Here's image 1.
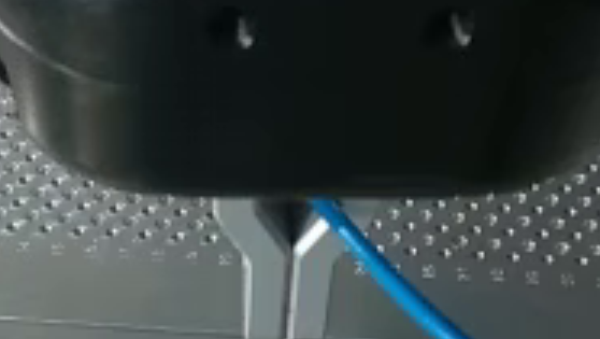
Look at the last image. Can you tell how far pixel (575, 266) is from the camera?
By my estimate, pixel (575, 266) is 592 millimeters from the camera.
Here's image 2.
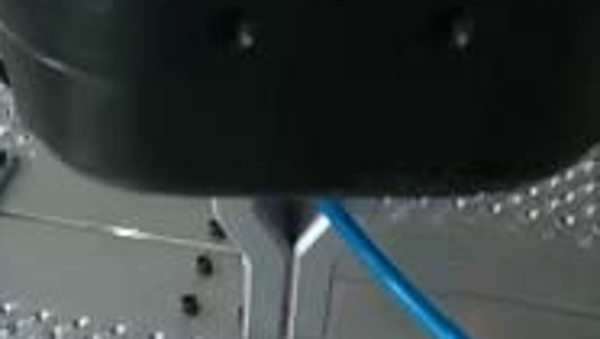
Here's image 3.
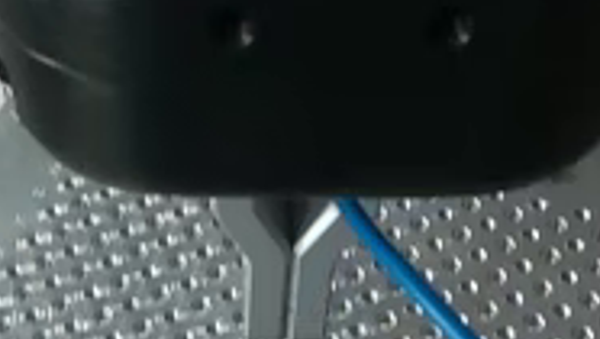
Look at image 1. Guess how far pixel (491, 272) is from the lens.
The camera sees pixel (491, 272) at a depth of 582 millimeters.
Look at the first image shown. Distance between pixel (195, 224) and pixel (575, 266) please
The estimated distance from pixel (575, 266) to pixel (195, 224) is 227 millimeters.
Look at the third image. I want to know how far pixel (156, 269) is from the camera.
By my estimate, pixel (156, 269) is 448 millimeters from the camera.
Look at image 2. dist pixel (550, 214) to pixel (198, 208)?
The direct distance between pixel (550, 214) and pixel (198, 208) works out to 197 millimeters.
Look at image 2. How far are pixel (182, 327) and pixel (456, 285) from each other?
A string stretched from pixel (182, 327) to pixel (456, 285) would measure 145 millimeters.
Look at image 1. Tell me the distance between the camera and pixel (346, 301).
The estimated depth of pixel (346, 301) from the camera is 557 millimeters.
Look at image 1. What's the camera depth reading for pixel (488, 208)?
Pixel (488, 208) lies at roughly 621 millimeters from the camera.
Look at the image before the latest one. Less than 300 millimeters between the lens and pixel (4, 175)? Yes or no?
No.
